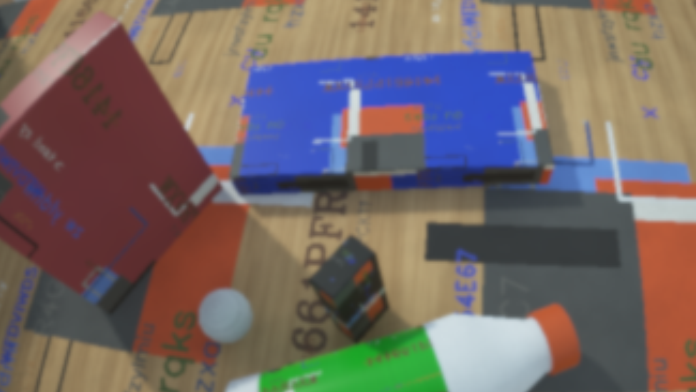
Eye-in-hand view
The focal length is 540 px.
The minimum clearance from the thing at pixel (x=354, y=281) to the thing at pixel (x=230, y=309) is 0.042 meters.
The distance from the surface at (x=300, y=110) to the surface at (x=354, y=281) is 0.140 meters.
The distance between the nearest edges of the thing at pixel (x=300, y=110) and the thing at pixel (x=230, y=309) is 0.065 meters.
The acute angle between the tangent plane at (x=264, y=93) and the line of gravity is 90 degrees.
